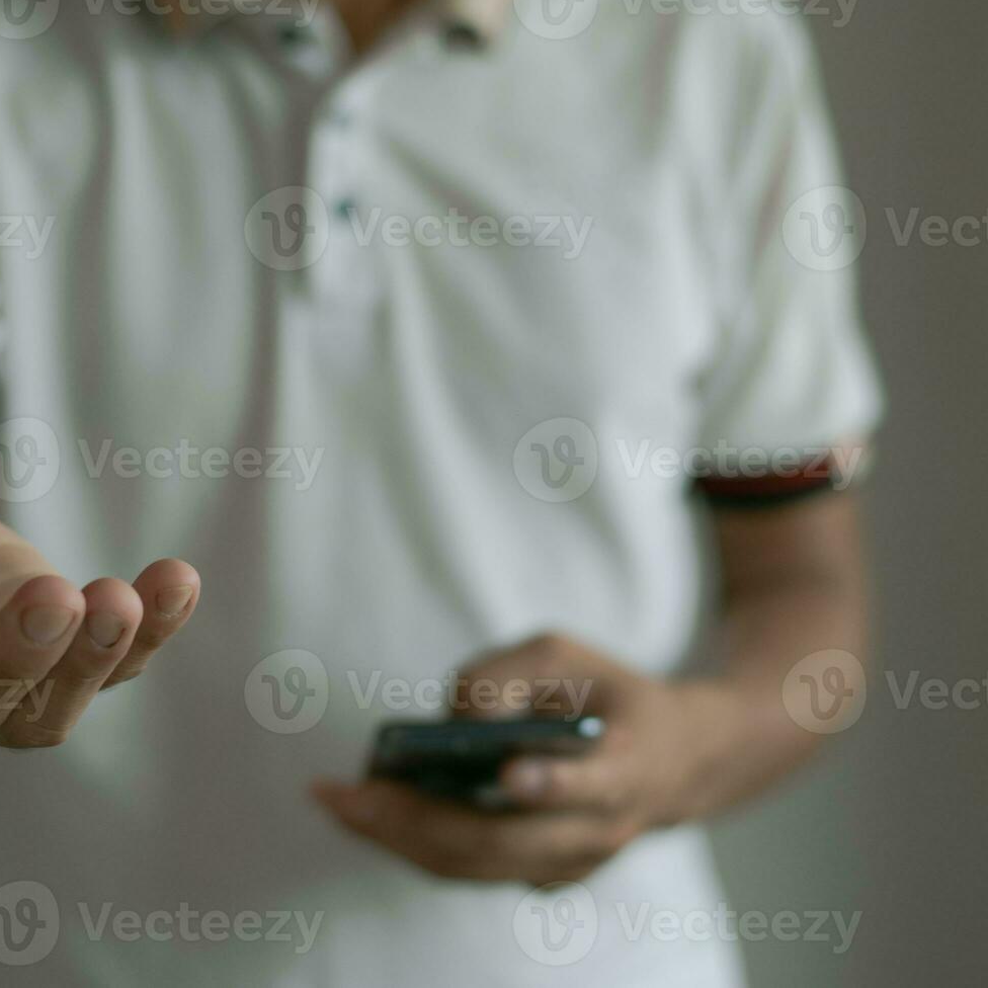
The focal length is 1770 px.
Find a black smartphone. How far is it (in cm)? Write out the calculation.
Position in the image: (473, 752)
Endpoints: (372, 766), (603, 734)
Size in the image = √((603 - 372)² + (766 - 734)²) = 233 px
True size ≈ 10.0 cm
Distance from the camera = focal length × true size / size in the image = 1770 × 10.0 / 233 = 76.0 cm
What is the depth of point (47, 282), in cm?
85.4
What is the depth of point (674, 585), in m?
0.914
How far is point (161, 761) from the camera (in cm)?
84.8
